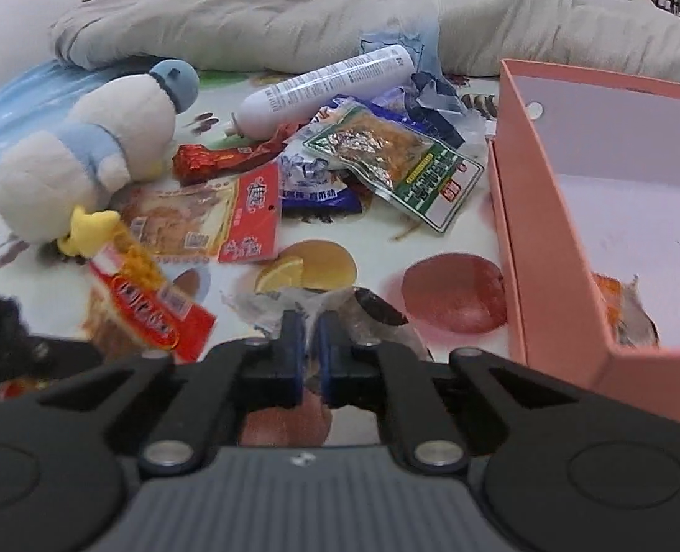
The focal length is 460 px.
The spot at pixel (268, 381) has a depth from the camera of 9 cm.
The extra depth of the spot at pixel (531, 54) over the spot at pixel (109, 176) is 26 cm.
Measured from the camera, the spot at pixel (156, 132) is 42 cm away.
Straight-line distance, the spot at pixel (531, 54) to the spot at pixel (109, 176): 62 cm.
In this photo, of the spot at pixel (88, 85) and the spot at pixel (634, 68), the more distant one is the spot at pixel (88, 85).
